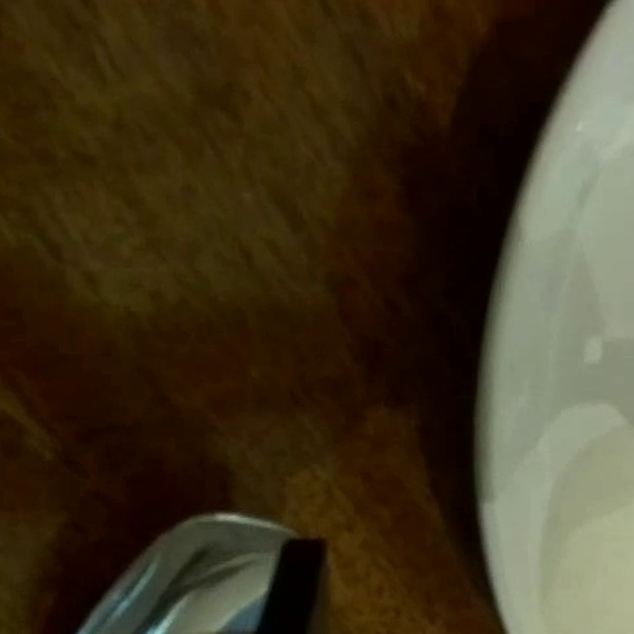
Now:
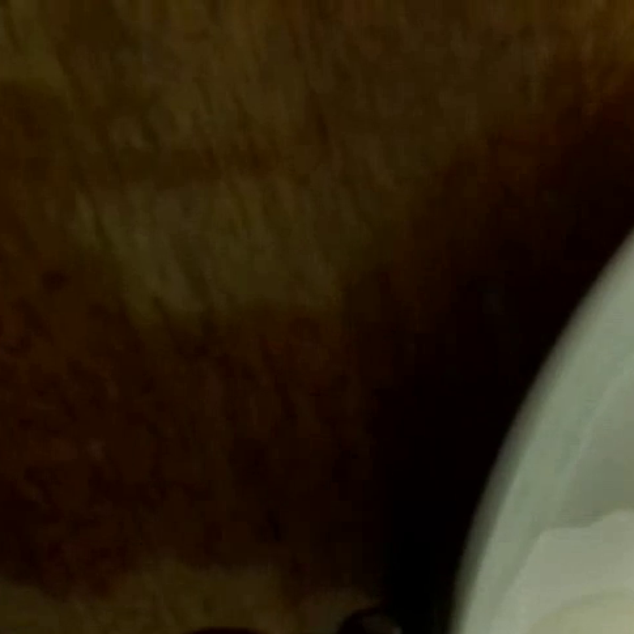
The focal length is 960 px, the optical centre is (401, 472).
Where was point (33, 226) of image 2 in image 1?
[166, 211]
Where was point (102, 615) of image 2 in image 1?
[290, 502]
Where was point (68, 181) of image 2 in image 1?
[182, 168]
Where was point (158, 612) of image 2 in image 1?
[330, 490]
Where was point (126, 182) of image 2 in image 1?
[223, 155]
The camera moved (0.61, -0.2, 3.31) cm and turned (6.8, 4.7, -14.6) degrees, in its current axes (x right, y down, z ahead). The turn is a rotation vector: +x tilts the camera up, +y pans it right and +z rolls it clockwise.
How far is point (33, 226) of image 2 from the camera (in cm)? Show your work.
Same point in image 1: (166, 211)
Lens distortion: small
Corrected for the turn = (166, 211) rotated by (-6.8, -4.7, 14.6) degrees = (149, 265)
Disparity in x = 149 - 33 = 116 px
Pixels from centre = 149 - 401 = -252 px
Depth = (focal length * move right - pixels from centre * move ahead) / disparity = (960 * 0.61 - (-252) * 3.31) / 116 = (585.6 - (-834.12)) / 116 = 1419.72 / 116 = 12.2 cm
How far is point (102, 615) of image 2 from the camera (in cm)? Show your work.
Same point in image 1: (290, 502)
Lens distortion: small
Corrected for the turn = (290, 502) rotated by (-6.8, -4.7, 14.6) degrees = (190, 577)
Disparity in x = 190 - 102 = 88 px
Pixels from centre = 190 - 401 = -211 px
Depth = (focal length * move right - pixels from centre * move ahead) / disparity = (960 * 0.61 - (-211) * 3.31) / 88 = (585.6 - (-698.41)) / 88 = 1284.01 / 88 = 14.6 cm
